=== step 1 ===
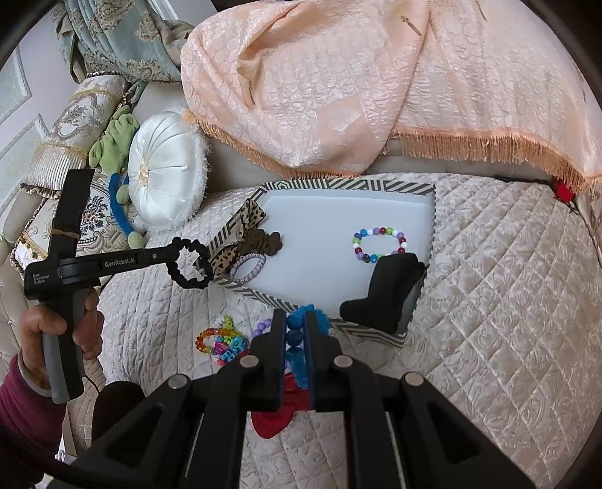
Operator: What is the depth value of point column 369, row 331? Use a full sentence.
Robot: The camera is separated from point column 369, row 331 by 19.1 centimeters.
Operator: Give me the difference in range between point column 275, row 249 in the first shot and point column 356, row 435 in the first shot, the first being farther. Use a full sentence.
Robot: From the viewpoint, point column 275, row 249 in the first shot is farther than point column 356, row 435 in the first shot by approximately 30.6 centimeters.
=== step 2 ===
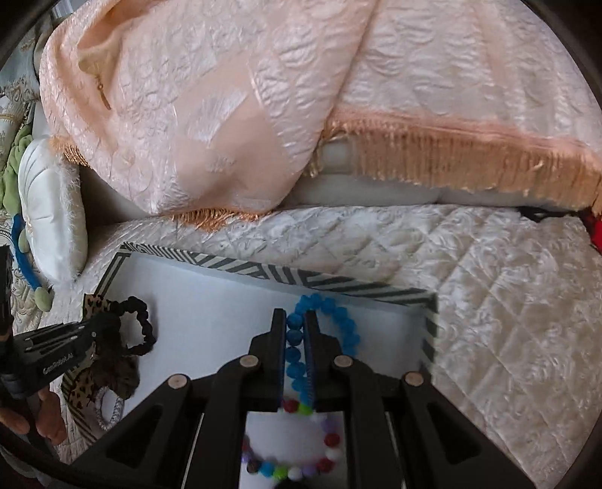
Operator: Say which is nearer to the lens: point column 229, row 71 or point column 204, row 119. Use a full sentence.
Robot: Looking at point column 229, row 71 and point column 204, row 119, the camera sits closer to point column 229, row 71.
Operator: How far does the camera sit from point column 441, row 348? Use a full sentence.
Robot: Looking through the camera, point column 441, row 348 is about 11.6 centimeters away.
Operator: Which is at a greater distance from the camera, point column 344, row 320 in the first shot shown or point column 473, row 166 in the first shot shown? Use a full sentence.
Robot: Seen from the camera, of point column 344, row 320 in the first shot shown and point column 473, row 166 in the first shot shown the further one is point column 473, row 166 in the first shot shown.
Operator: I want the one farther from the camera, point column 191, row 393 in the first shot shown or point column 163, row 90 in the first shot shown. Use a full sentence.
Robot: For point column 191, row 393 in the first shot shown versus point column 163, row 90 in the first shot shown, the deeper object is point column 163, row 90 in the first shot shown.
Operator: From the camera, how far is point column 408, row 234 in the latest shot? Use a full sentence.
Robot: From where the picture was taken, point column 408, row 234 in the latest shot is about 17.0 centimeters away.
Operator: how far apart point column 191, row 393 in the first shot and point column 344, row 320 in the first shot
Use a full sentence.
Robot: The direct distance between point column 191, row 393 in the first shot and point column 344, row 320 in the first shot works out to 16.2 centimeters.
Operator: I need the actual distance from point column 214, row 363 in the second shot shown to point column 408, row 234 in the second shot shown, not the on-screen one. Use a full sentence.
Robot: The actual distance between point column 214, row 363 in the second shot shown and point column 408, row 234 in the second shot shown is close to 18.4 centimeters.
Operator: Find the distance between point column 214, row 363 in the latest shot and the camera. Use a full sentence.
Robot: The image puts point column 214, row 363 in the latest shot at a depth of 15.3 centimeters.
